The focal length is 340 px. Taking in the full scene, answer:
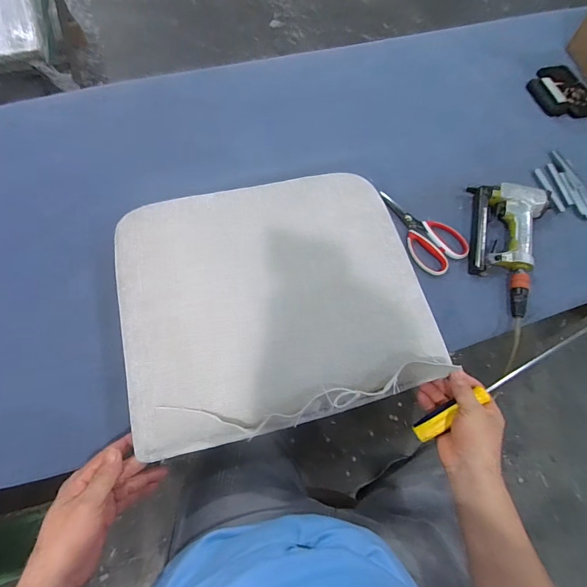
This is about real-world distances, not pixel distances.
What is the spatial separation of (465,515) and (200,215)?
53.1 centimetres

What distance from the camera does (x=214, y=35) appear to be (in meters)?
1.99

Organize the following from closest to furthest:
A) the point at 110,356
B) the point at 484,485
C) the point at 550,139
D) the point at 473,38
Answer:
the point at 484,485
the point at 110,356
the point at 550,139
the point at 473,38

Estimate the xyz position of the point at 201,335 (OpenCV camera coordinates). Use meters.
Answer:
(-0.123, 0.056, 0.460)

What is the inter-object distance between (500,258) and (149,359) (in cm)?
57.6

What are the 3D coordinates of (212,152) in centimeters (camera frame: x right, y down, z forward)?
(-15.7, -27.4, 66.6)

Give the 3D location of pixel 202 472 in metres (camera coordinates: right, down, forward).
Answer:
(-0.139, 0.273, 0.522)

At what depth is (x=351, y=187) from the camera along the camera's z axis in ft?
1.88

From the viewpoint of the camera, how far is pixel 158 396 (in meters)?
0.42

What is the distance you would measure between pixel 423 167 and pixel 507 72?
0.39m

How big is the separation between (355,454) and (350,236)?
0.87 metres

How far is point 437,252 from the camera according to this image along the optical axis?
593mm

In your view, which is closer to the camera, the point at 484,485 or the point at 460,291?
the point at 484,485

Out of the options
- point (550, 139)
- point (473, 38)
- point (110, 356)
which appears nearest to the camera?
point (110, 356)

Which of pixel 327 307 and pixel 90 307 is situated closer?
pixel 327 307

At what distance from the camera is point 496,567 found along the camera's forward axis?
36.6 centimetres

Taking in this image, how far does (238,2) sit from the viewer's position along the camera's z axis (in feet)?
6.84

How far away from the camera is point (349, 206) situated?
553 millimetres

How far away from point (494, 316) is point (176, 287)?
50.3 cm

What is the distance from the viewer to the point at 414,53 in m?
0.82

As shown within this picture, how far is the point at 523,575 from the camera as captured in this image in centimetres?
35.2

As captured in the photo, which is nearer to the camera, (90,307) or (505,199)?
(90,307)

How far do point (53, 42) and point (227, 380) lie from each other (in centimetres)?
212.8
